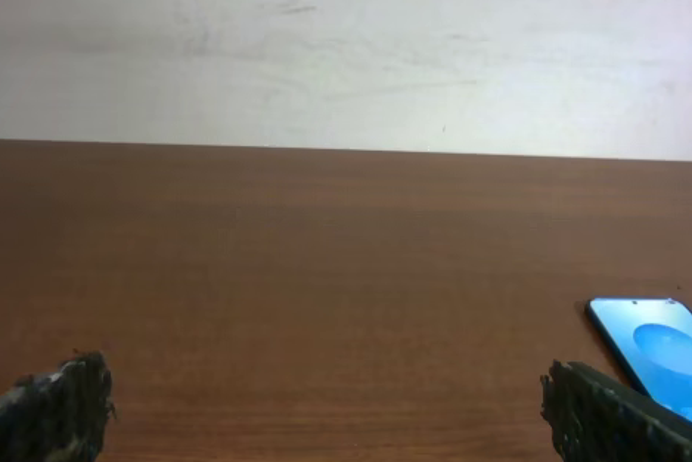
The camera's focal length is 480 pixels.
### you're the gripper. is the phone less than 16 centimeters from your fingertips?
nope

